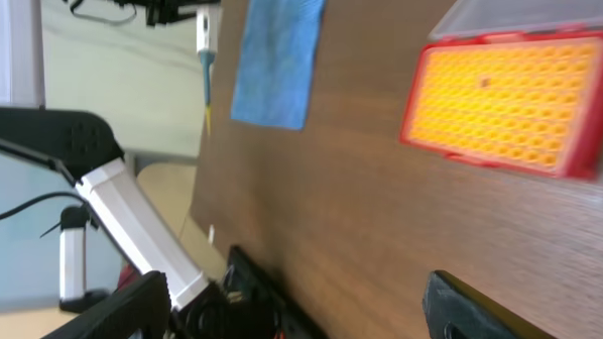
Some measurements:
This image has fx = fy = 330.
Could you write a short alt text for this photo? A tilted view of a brown tabletop with a blue cloth, a red-edged box of yellow-orange items and parts of a black and white robot arm.
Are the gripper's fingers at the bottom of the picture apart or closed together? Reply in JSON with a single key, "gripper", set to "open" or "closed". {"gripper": "open"}
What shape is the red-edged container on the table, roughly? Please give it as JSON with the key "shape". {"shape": "rectangular"}
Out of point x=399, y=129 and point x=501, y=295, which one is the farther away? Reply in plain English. Between point x=399, y=129 and point x=501, y=295, the one lying at greater depth is point x=399, y=129.
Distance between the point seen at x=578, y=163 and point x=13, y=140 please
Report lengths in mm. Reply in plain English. Between the point seen at x=578, y=163 and point x=13, y=140, the distance is 483 millimetres.
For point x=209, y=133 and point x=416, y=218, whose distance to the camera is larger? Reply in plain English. Between point x=209, y=133 and point x=416, y=218, the one lying at greater depth is point x=209, y=133.
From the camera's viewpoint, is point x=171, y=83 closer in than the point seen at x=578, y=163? no
